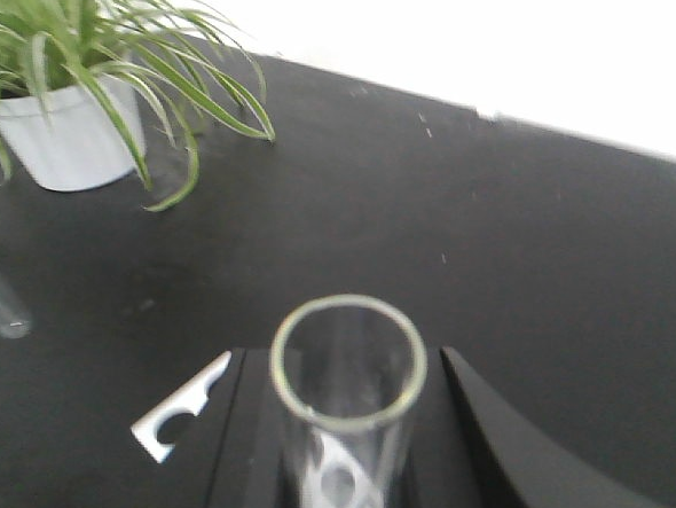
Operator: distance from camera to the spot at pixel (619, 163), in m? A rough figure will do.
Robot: roughly 0.63 m
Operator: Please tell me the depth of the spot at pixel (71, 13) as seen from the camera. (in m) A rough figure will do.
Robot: roughly 0.56 m
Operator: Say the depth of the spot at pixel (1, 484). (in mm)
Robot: roughly 401 mm
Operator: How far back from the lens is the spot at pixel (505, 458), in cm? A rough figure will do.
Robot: roughly 8 cm
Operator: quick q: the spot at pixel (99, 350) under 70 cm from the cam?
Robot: yes
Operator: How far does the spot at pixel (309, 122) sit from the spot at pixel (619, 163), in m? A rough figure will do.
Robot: roughly 0.39 m
